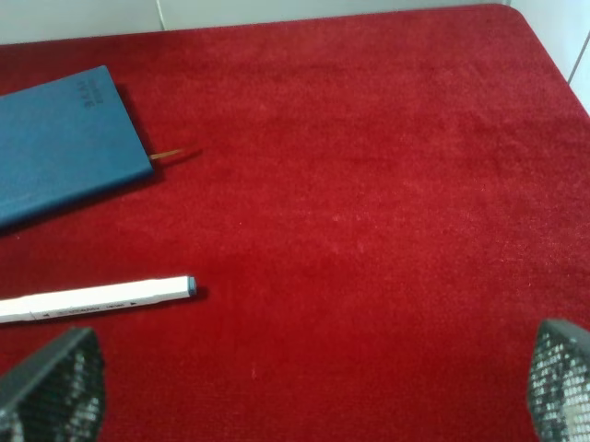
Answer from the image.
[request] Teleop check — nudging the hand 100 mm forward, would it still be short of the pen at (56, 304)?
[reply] Yes
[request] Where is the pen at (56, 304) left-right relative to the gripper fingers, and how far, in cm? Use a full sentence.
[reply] Compared with the fingertips, the pen at (56, 304) sits off to the side by 17.3 cm left.
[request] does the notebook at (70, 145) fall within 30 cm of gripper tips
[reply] No
